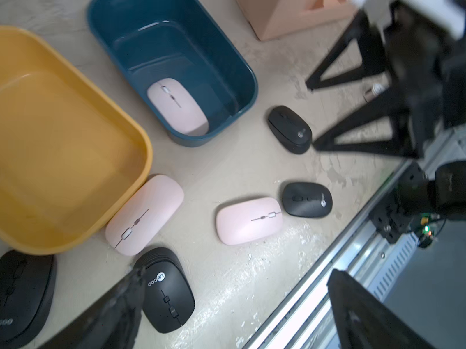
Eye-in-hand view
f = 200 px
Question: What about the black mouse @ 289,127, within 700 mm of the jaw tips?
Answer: yes

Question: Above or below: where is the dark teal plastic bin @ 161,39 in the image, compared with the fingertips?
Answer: above

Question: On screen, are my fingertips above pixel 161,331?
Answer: yes

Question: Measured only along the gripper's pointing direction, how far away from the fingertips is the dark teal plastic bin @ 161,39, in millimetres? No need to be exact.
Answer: about 344 mm

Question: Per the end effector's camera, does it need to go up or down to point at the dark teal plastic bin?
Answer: up

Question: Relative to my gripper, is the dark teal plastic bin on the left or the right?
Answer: left

